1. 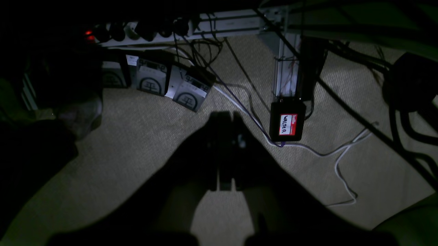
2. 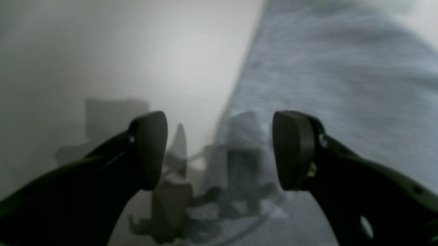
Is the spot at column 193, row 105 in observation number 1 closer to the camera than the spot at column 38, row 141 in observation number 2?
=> No.
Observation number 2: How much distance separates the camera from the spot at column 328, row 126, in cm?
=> 15.6 cm.
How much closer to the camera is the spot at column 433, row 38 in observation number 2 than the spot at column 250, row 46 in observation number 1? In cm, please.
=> 41.0 cm.
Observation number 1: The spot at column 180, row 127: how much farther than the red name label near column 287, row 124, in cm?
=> 11.2 cm.
